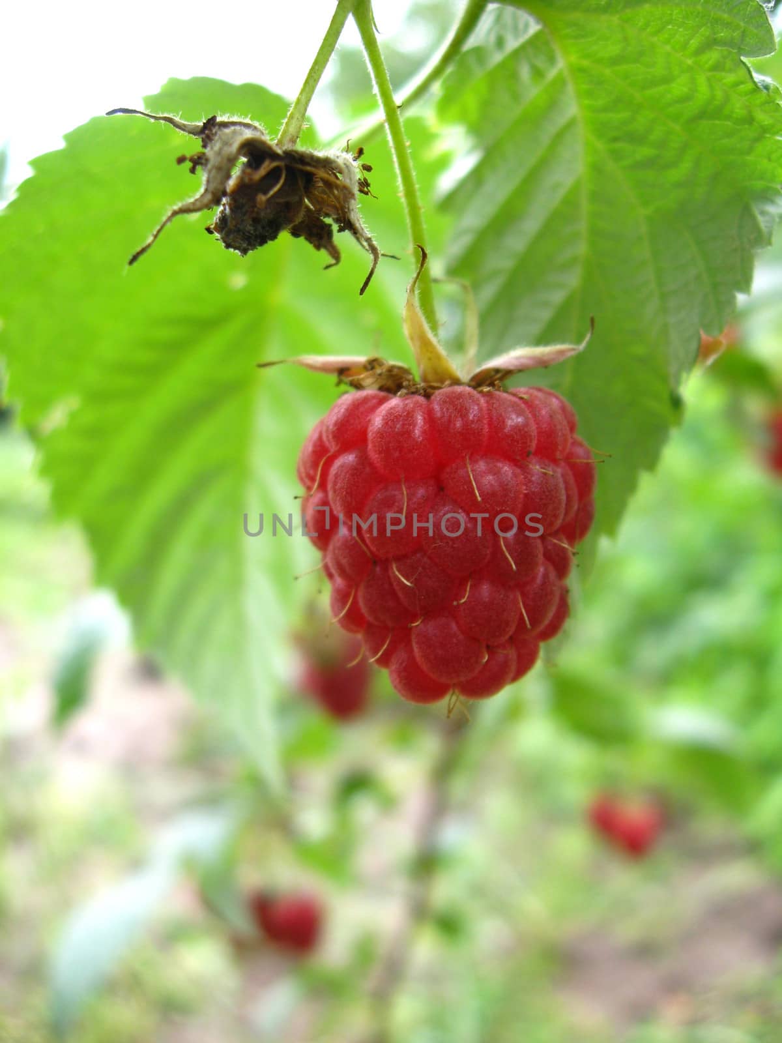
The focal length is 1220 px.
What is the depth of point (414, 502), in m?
0.084
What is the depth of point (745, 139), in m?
0.087
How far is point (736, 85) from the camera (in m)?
0.086
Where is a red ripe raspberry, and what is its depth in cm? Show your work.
Position in the image: (448, 529)
Edges: (442, 388), (458, 691)
Apparent size = sqrt((458 - 442)^2 + (691 - 388)^2) = 303 px
Real size: about 2.1 cm
Distance = focal length * real size / apparent size = 1220 * 2.1 / 303 = 8.5 cm
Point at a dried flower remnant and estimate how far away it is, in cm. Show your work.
Position in the image: (267, 190)
Edges: (107, 115), (373, 240)
Apparent size = sqrt((373 - 107)^2 + (240 - 115)^2) = 294 px
Real size: about 1.8 cm
Distance = focal length * real size / apparent size = 1220 * 1.8 / 294 = 7.5 cm
